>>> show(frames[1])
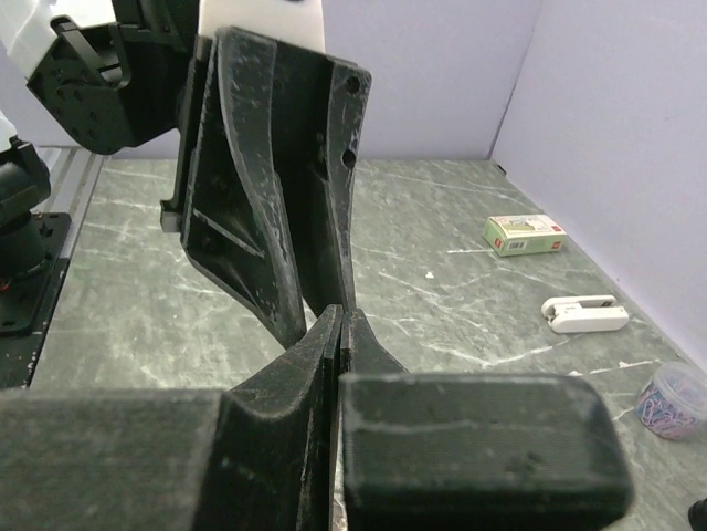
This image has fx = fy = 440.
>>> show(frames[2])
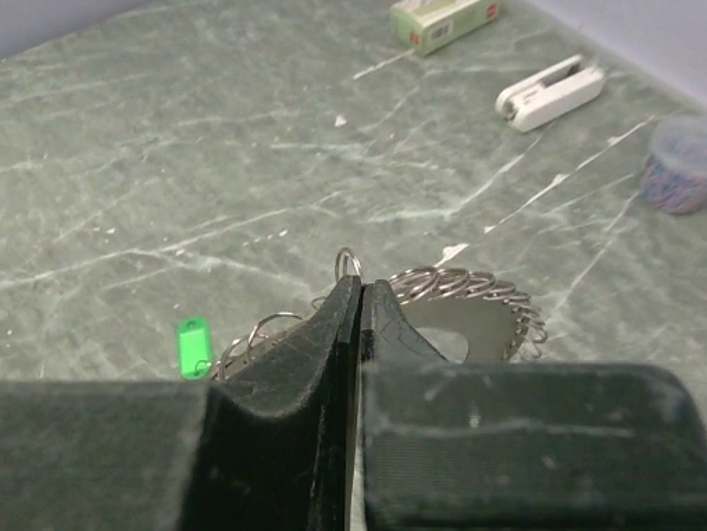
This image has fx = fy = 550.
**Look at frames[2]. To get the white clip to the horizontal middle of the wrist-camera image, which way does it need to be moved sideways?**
left

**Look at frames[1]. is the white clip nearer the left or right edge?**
right

